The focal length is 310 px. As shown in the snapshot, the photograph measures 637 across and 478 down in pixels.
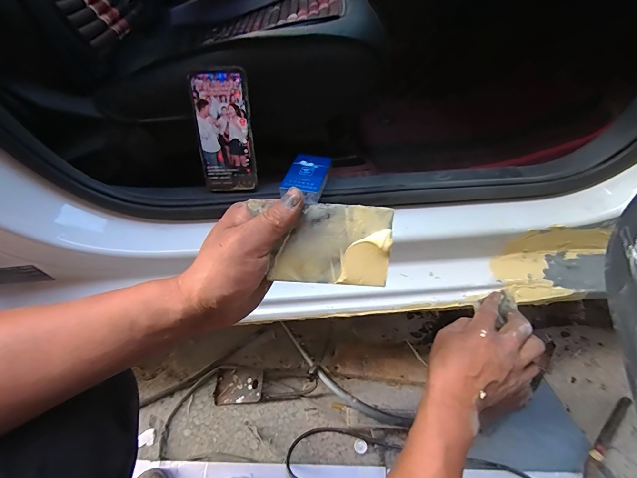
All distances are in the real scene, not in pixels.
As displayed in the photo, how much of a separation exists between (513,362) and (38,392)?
18.59 inches

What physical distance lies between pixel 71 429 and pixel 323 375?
43.1 centimetres

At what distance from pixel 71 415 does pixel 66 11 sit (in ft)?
1.948

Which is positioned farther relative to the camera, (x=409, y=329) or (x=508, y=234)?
(x=409, y=329)

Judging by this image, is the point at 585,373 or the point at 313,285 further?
the point at 585,373

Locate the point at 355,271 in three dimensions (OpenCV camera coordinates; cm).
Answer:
(3.5, 3.1, 29.3)

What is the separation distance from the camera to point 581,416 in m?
0.614

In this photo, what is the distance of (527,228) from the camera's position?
1.476 ft

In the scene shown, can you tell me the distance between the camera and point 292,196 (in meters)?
0.266

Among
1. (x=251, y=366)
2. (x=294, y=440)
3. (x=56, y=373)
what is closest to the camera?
(x=56, y=373)

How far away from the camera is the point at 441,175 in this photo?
479 mm

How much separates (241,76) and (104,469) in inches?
18.01

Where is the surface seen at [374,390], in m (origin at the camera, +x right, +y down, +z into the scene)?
(0.117, 0.316, 0.651)

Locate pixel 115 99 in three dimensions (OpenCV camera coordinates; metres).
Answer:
(-0.303, -0.208, 0.465)

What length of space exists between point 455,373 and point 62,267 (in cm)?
53.8

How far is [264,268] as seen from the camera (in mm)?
262

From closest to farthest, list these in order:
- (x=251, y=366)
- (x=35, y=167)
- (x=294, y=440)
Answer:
(x=35, y=167) < (x=294, y=440) < (x=251, y=366)

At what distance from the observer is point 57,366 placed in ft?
0.799

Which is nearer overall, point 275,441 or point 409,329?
point 275,441

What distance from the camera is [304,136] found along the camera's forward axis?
507 millimetres

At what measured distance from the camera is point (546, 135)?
26.86 inches

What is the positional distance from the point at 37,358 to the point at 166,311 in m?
0.099

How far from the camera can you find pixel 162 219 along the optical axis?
464 mm
